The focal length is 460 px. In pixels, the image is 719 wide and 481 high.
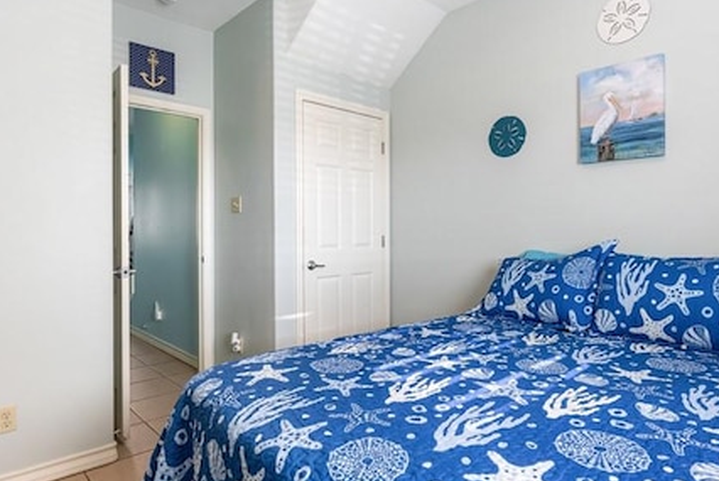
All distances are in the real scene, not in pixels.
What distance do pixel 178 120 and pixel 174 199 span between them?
709 mm

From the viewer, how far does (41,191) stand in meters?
2.07

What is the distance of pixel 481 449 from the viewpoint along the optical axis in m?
0.95

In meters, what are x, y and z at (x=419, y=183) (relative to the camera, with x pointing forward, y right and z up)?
(3.39, 0.46, 0.43)

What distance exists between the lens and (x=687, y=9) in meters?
2.11

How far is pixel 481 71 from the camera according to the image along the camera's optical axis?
117 inches

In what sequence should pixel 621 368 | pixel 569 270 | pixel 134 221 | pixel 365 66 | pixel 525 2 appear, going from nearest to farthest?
1. pixel 621 368
2. pixel 569 270
3. pixel 525 2
4. pixel 365 66
5. pixel 134 221

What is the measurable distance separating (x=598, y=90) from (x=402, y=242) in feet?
5.52

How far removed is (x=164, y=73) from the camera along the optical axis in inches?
128

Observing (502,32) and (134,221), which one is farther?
(134,221)

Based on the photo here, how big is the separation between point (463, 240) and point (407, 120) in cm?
105

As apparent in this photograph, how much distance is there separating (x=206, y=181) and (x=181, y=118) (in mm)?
954

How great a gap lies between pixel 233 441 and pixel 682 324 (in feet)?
5.42

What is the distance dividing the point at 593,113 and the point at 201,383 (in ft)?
7.55

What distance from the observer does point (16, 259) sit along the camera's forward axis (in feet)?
6.63

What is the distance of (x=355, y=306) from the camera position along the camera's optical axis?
3.42m

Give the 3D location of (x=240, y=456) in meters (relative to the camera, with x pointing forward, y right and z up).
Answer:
(1.09, -0.28, -0.51)

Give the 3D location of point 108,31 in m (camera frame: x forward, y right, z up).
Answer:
(2.24, -1.21, 1.01)

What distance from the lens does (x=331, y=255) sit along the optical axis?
3.27m

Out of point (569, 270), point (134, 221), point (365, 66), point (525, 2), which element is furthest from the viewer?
point (134, 221)

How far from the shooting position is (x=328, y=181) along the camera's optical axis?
3242 mm

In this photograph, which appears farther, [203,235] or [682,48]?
[203,235]

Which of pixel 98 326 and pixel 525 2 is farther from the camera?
pixel 525 2
